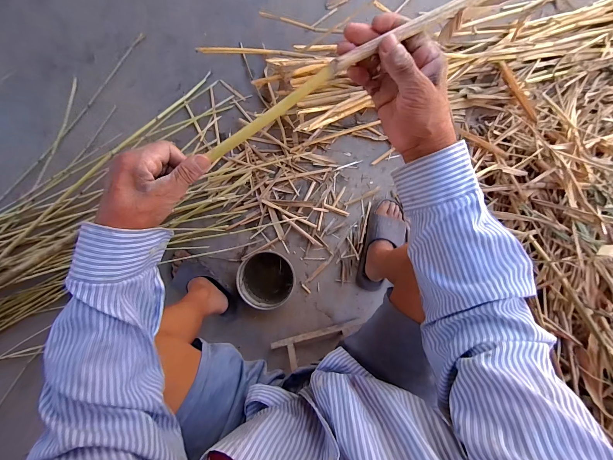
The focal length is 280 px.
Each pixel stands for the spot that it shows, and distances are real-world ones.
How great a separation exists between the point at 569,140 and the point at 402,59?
2.863 ft

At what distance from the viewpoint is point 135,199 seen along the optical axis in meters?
0.283

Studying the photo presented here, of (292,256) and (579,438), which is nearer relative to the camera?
(579,438)

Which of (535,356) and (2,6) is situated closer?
(535,356)

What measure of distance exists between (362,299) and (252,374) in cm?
43.7

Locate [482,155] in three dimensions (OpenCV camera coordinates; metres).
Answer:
(0.515, -0.220, 0.825)

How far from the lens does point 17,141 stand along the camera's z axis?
0.911 m

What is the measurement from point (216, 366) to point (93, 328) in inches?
9.56

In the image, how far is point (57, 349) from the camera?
27.4cm

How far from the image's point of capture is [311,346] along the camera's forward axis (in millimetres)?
834

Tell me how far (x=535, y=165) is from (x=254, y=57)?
2.857ft

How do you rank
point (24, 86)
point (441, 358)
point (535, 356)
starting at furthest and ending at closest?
point (24, 86)
point (441, 358)
point (535, 356)

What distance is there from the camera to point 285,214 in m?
0.841

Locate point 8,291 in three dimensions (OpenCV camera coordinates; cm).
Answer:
(-88.1, 18.1, 83.1)

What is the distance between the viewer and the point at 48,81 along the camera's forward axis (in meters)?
0.868

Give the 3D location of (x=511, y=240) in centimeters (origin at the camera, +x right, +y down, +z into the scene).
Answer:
(22.4, 1.2, 30.6)

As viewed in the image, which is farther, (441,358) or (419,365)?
(419,365)

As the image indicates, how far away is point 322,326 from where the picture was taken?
2.811 feet

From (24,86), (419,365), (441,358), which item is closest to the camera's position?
(441,358)

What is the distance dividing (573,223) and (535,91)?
419 mm

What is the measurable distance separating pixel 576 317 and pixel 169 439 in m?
0.974

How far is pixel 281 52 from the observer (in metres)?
0.687

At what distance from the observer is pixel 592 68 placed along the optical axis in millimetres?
894
